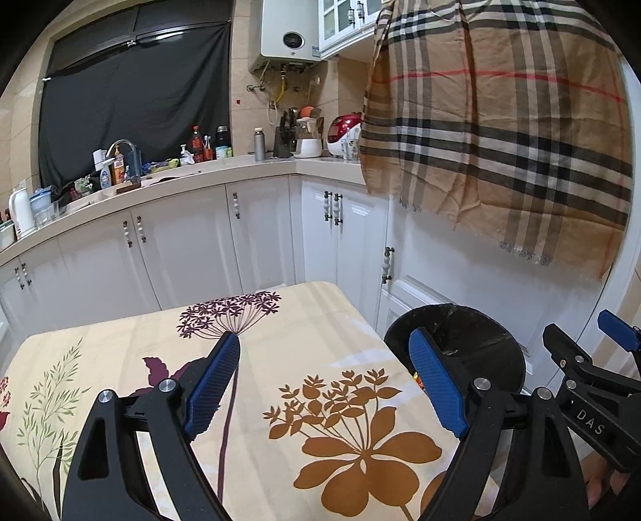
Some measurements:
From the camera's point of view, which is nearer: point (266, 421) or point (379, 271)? point (266, 421)
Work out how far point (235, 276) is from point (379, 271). 0.713 metres
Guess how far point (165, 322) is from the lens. 0.325 metres
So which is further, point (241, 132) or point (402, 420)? point (241, 132)
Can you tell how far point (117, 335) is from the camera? 0.284 metres
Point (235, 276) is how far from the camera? 1.139 metres
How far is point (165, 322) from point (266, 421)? 0.240 metres
